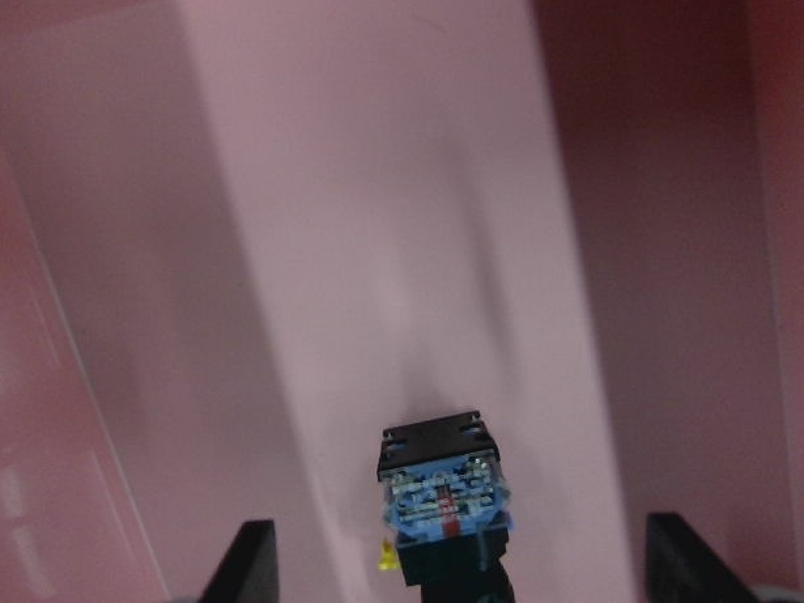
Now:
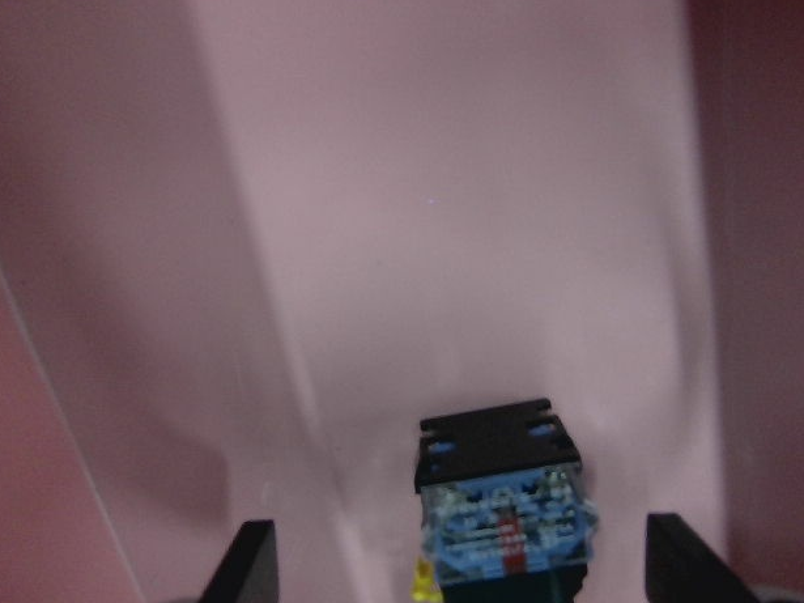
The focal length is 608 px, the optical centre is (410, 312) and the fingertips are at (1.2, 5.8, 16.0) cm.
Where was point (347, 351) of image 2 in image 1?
[327, 381]
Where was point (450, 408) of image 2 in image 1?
[406, 421]
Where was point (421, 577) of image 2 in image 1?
[385, 552]
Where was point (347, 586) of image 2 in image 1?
[328, 566]
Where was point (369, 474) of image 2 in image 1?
[344, 474]
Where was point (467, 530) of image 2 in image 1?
[415, 504]
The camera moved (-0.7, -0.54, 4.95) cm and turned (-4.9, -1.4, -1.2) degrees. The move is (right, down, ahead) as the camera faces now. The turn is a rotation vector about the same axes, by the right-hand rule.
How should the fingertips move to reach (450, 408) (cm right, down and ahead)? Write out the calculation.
In image 1: (406, 421)
Lens distortion: small
With the camera's turn undone = (406, 421) rotated by (4.9, 1.4, 1.2) degrees = (419, 368)
Disparity in y = 368 - 408 = -40 px
Pixels from centre = 368 - 312 = 56 px
Depth = (focal length * move down - pixels from centre * move ahead) / disparity = (608 * (-0.54) - 56 * 4.95) / (-40) = (-328.32 - 277.2) / (-40) = -605.52 / (-40) = 15.1 cm
Right of the camera = (x - centre x) * depth / focal length = (450 - 410) * 15.1 / 608 = 1.0 cm
Down from the camera = (y - centre y) * depth / focal length = (408 - 312) * 15.1 / 608 = 2.4 cm
From the fingertips = (right, down, depth) - fingertips = (1.0, 2.4, 15.1) - (1.2, 5.8, 16.0) = (-0.2, -3.4, -0.9) cm
Would the fingertips close on that exact spot? no
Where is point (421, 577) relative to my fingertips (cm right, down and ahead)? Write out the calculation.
In image 1: (385, 552)
Lens distortion: small
With the camera's turn undone = (385, 552) rotated by (4.9, 1.4, 1.2) degrees = (396, 493)
Disparity in y = 493 - 577 = -84 px
Pixels from centre = 493 - 312 = 181 px
Depth = (focal length * move down - pixels from centre * move ahead) / disparity = (608 * (-0.54) - 181 * 4.95) / (-84) = (-328.32 - 895.95) / (-84) = -1224.27 / (-84) = 14.6 cm
Right of the camera = (x - centre x) * depth / focal length = (421 - 410) * 14.6 / 608 = 0.3 cm
Down from the camera = (y - centre y) * depth / focal length = (577 - 312) * 14.6 / 608 = 6.4 cm
From the fingertips = (right, down, depth) - fingertips = (0.3, 6.4, 14.6) - (1.2, 5.8, 16.0) = (-0.9, 0.6, -1.4) cm
Would the fingertips close on that exact spot? yes
